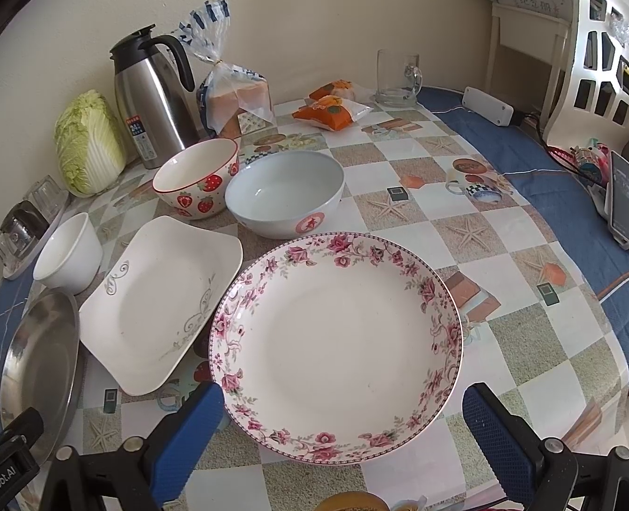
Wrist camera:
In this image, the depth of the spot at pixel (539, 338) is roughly 0.18 m.
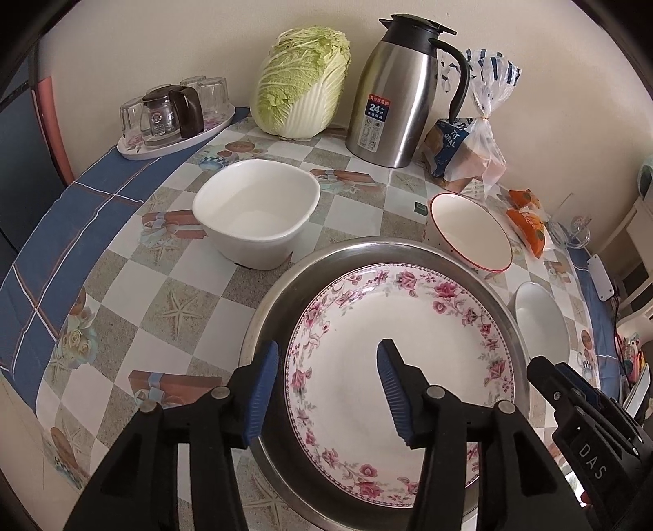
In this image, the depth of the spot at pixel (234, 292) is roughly 0.23 m.
